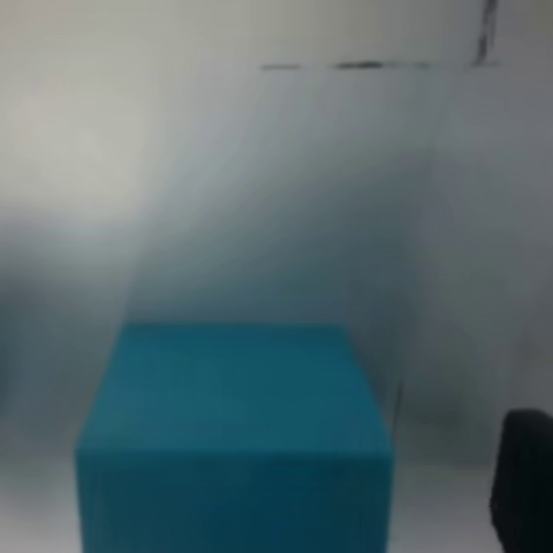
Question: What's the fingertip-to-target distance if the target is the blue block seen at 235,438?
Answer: 3.0 centimetres

